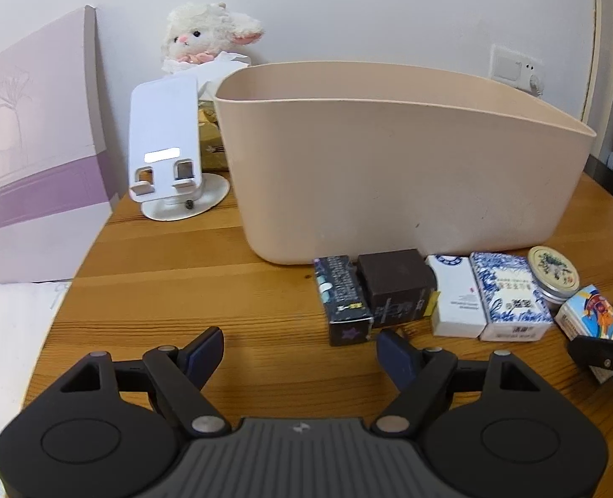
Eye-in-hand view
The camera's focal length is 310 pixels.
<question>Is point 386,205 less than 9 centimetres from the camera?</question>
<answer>no</answer>
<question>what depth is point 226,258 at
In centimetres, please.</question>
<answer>23.4 centimetres</answer>
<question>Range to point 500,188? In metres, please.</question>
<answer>0.171 metres</answer>
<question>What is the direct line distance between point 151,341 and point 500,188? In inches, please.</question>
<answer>9.5 inches</answer>
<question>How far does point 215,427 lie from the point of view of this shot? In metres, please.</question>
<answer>0.057 metres</answer>
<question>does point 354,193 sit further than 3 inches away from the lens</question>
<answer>yes</answer>
